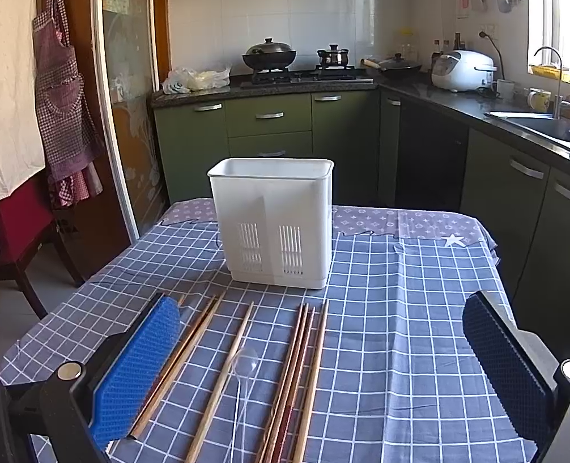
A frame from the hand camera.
- Please report the distance between the lens and the spot at pixel (107, 318). Use cm. No need to be exact.
- 42 cm.
- Camera distance of the spot at pixel (477, 269) (cm)? No need to be exact.
- 44 cm.
- The white slotted utensil holder at (273, 221) or the spot at pixel (504, 259), which one's closer?
- The white slotted utensil holder at (273, 221).
